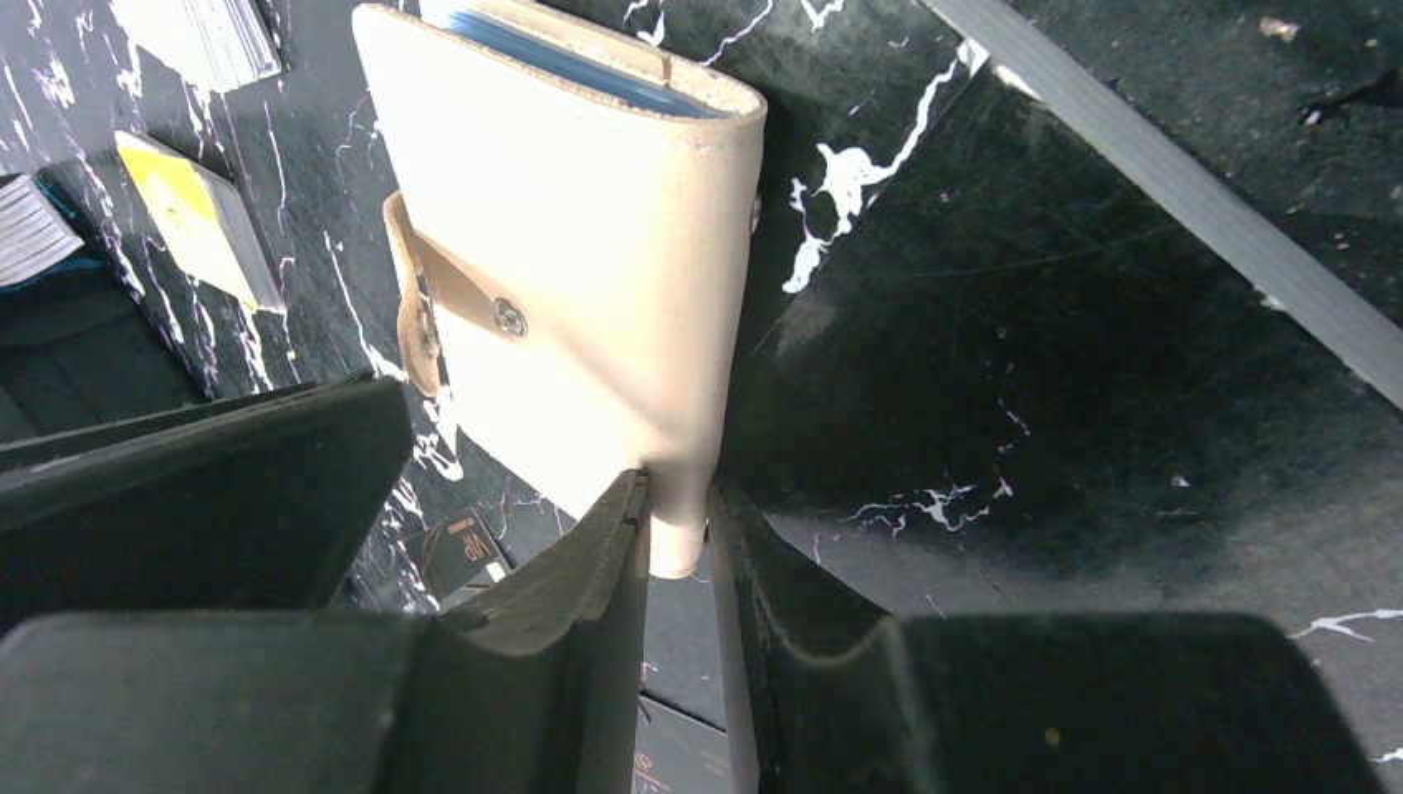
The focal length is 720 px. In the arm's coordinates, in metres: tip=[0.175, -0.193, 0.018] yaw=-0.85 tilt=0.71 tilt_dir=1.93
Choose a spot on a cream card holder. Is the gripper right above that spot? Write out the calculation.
Cream card holder: pixel (568, 210)
Going straight down, the gripper lands at: (678, 488)
Error right in the picture ≈ -0.012 m
Error up in the picture ≈ 0.061 m
Picture right, in the arm's axes = (cos(yaw), sin(yaw)) = (cos(-0.85), sin(-0.85)) = (0.660, -0.751)
Picture up, in the arm's axes = (-sin(yaw), cos(yaw)) = (0.751, 0.660)
Move = error right · picture right + error up · picture up = -0.012 · (0.660, -0.751) + 0.061 · (0.751, 0.660) = (0.038, 0.049) m
New position = tip + move = (0.175, -0.193) + (0.038, 0.049) = (0.213, -0.144) m
Distance to move = √(0.038² + 0.049²) = 0.062 m
Lined up (within 0.02 m)? 0.062 ≥ 0.02, so no
